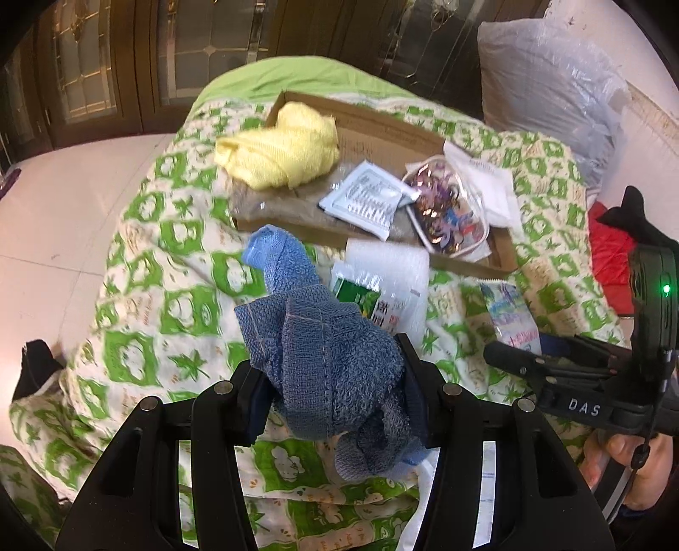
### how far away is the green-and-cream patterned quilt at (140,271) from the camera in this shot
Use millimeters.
167

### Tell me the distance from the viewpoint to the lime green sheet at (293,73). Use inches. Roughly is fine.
13

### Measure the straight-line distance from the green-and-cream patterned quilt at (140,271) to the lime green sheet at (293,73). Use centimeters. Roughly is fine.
36

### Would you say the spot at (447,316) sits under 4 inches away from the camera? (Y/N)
N

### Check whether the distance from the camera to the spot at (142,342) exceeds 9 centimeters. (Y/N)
Y

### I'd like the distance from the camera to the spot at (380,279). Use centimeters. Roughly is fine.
19

